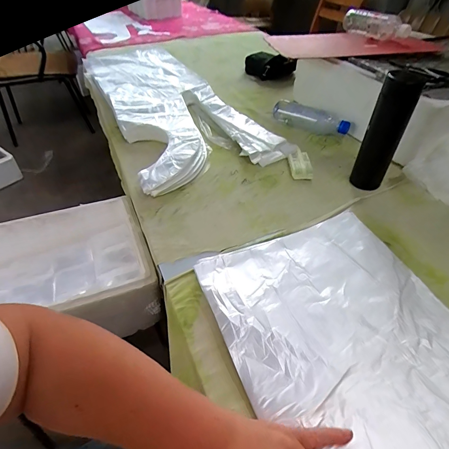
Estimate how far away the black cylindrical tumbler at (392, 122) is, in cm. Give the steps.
Edge pixels: (410, 70), (361, 189)
True size ≈ 24.8 cm
Size in pixels = √((410 − 361)² + (189 − 70)²) = 129 px
Focal length ≈ 310 px
Depth = focal length × true size ÷ size in pixels = 310 × 24.8 ÷ 129 = 59.6 cm
